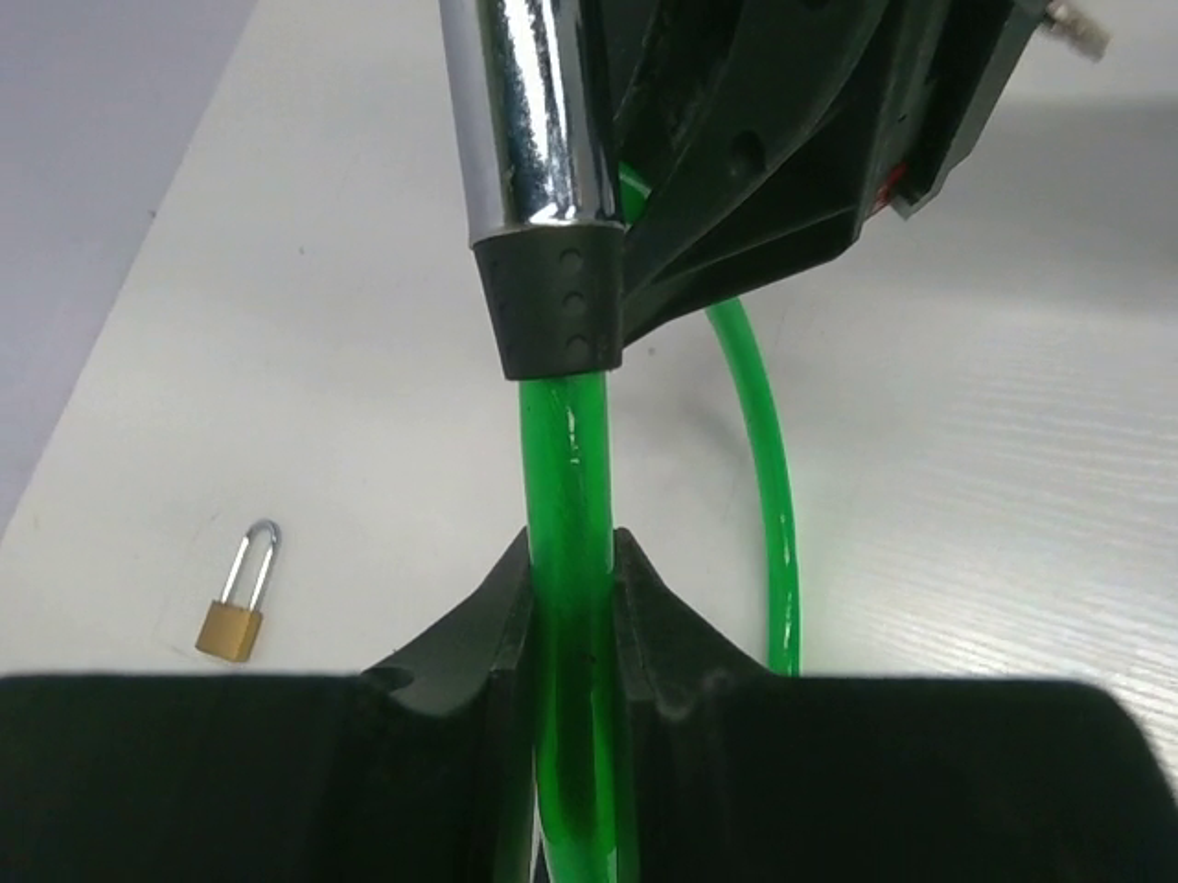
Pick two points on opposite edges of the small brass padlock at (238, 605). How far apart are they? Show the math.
Actual size ≈ 7.3 cm
Endpoints: (219, 658), (269, 521)
Size in the image = √((269 − 219)² + (658 − 521)²) = 146 px
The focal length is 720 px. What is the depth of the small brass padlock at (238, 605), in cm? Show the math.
Distance from the camera = focal length × actual size ÷ size in the image = 720 × 7.3 ÷ 146 = 36.0 cm
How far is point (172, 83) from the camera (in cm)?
49.5
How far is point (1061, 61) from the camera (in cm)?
30.4
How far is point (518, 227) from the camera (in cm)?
8.5
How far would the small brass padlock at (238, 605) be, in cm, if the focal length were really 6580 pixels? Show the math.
Distance from the camera = focal length × actual size ÷ size in the image = 6580 × 7.3 ÷ 146 = 329.0 cm
